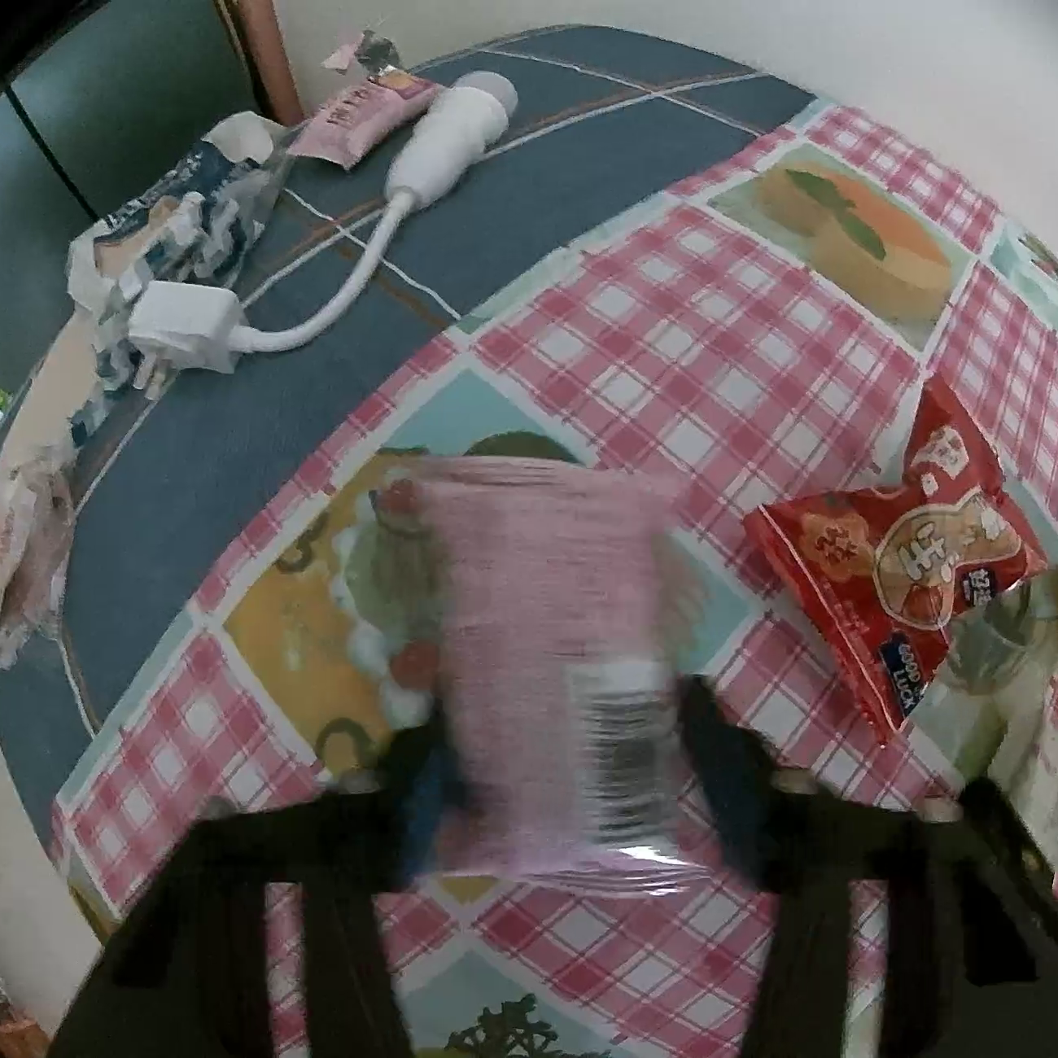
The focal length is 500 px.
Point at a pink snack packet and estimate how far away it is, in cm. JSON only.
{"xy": [561, 714], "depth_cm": 10.7}
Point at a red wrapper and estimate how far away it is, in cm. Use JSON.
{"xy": [882, 567], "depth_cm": 10.5}
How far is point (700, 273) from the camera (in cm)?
16.3
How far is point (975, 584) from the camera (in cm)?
10.4
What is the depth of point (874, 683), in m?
0.114
